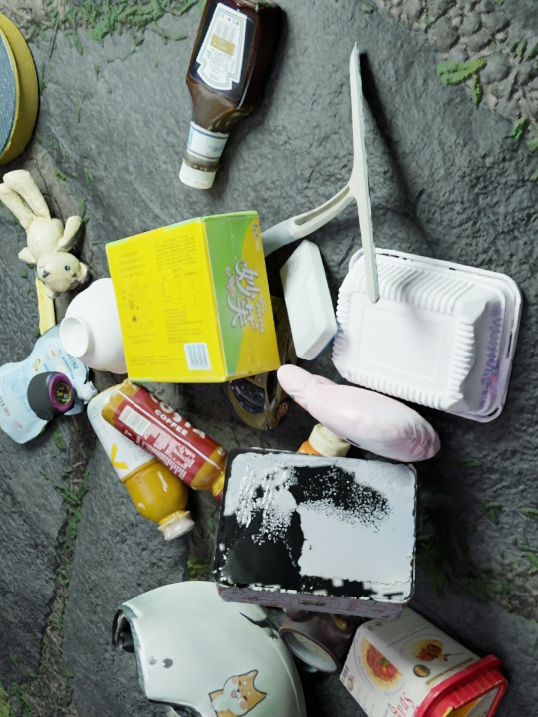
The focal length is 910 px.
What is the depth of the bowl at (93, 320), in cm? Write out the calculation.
Opposite edges: (101, 278), (115, 374)
Actual size ≈ 11.5 cm
Size in the image = √((115 − 101)² + (374 − 278)²) = 97 px
Distance from the camera = focal length × actual size ÷ size in the image = 910 × 11.5 ÷ 97 = 107.9 cm
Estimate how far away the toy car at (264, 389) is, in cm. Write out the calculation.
Opposite edges: (287, 311), (236, 414)
Actual size ≈ 11.9 cm
Size in the image = √((287 − 236)² + (414 − 311)²) = 115 px
Distance from the camera = focal length × actual size ÷ size in the image = 910 × 11.9 ÷ 115 = 94.2 cm
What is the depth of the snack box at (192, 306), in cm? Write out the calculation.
Opposite edges: (192, 218), (217, 382)
Actual size ≈ 17.1 cm
Size in the image = √((217 − 192)² + (382 − 218)²) = 166 px
Distance from the camera = focal length × actual size ÷ size in the image = 910 × 17.1 ÷ 166 = 93.7 cm
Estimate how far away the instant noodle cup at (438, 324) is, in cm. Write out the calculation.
Opposite edges: (336, 313), (514, 352)
Actual size ≈ 16.4 cm
Size in the image = √((514 − 336)² + (352 − 313)²) = 182 px
Distance from the camera = focal length × actual size ÷ size in the image = 910 × 16.4 ÷ 182 = 82.0 cm
